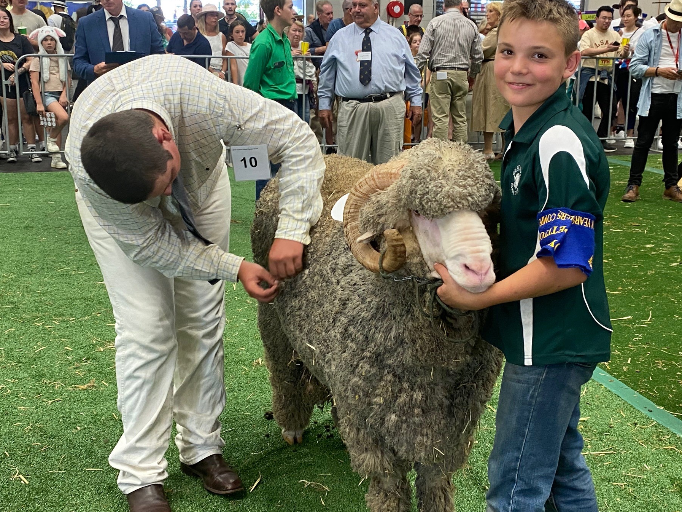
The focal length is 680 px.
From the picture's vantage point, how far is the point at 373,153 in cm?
682

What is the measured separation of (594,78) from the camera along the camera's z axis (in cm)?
1129

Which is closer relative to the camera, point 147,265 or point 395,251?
point 395,251

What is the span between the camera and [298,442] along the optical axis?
3.25m

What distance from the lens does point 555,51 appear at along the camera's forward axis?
170cm

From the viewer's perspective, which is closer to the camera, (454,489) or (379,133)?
(454,489)

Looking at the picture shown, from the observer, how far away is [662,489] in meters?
2.78

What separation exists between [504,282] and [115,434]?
2.32 metres

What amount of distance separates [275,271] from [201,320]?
20.5 inches

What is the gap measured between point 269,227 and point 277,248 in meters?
0.45

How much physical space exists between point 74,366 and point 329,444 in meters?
1.63

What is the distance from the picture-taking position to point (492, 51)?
31.6ft

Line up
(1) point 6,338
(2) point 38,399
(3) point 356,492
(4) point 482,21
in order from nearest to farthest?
(3) point 356,492 → (2) point 38,399 → (1) point 6,338 → (4) point 482,21

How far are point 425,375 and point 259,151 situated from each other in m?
0.95

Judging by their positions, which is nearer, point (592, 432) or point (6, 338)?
point (592, 432)

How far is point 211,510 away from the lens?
2731 mm

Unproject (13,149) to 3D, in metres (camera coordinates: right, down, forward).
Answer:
(-4.99, -1.63, 10.32)

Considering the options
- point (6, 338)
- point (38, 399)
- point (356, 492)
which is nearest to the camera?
point (356, 492)

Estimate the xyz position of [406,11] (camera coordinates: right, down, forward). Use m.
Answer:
(1.83, -6.85, 18.87)

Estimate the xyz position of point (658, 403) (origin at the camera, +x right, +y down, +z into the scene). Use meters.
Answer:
(1.62, 0.75, 3.45)

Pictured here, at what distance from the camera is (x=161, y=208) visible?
243 centimetres

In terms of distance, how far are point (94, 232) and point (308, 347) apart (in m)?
0.91

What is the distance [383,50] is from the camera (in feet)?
20.8
